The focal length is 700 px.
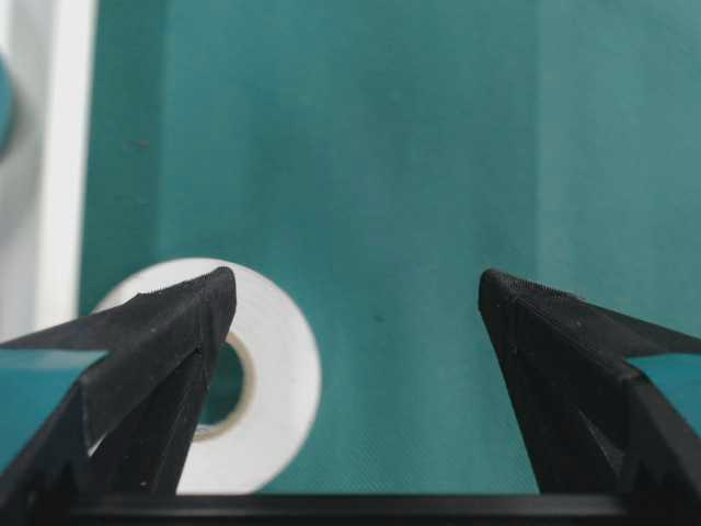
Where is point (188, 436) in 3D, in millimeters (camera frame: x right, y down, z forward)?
(-30, 36, 140)

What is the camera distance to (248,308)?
0.717ft

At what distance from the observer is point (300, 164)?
24.3 cm

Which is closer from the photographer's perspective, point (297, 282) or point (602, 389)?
point (602, 389)

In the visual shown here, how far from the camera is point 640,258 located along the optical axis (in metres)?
0.24

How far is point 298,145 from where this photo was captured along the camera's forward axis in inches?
9.59

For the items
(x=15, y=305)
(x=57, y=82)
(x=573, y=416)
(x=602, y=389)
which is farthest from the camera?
(x=15, y=305)

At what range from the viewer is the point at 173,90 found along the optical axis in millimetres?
243

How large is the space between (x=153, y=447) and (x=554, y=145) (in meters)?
0.18

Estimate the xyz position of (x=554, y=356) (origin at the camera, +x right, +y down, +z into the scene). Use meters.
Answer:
(0.037, 0.017, 0.118)

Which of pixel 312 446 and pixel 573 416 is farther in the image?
pixel 312 446

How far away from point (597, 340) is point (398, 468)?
138mm

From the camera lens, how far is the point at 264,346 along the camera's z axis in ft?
0.71

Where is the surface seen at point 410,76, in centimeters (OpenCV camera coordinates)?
(2.6, -6.5, 24.8)

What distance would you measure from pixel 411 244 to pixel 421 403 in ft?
0.18

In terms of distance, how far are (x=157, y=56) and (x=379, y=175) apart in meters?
0.09

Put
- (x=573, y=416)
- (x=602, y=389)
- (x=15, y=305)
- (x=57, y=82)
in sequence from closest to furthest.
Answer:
(x=602, y=389)
(x=573, y=416)
(x=57, y=82)
(x=15, y=305)

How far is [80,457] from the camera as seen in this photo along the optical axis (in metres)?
0.09

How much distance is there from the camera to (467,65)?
9.83 inches

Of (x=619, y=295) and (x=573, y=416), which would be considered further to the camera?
(x=619, y=295)

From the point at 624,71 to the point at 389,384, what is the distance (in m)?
0.14

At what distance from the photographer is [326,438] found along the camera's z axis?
9.18 inches

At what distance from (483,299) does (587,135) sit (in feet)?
0.38
